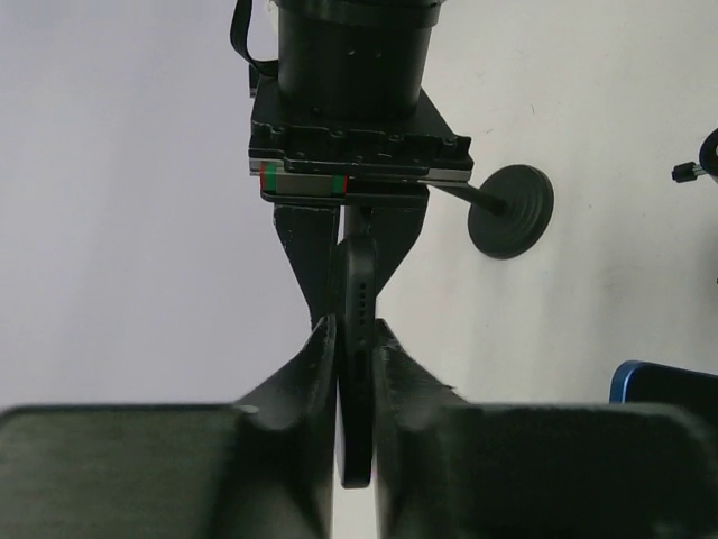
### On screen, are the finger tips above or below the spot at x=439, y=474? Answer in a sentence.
In the image, the finger tips are above the spot at x=439, y=474.

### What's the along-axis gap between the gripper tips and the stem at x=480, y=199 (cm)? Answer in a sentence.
In the pointing direction, the distance still to close between the jaws and the stem at x=480, y=199 is 29.0 cm.

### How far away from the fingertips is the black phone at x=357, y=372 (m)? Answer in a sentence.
The straight-line distance between the gripper tips and the black phone at x=357, y=372 is 0.027 m.

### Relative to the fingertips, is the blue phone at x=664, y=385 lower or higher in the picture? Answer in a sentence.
In the picture, the blue phone at x=664, y=385 appears lower than the fingertips.

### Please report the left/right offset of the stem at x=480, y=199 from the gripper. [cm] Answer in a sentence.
The left-right offset of the stem at x=480, y=199 with respect to the end effector is 13.2 cm right.

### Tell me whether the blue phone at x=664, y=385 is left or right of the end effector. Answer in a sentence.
The side of the gripper that the blue phone at x=664, y=385 is on is the right.

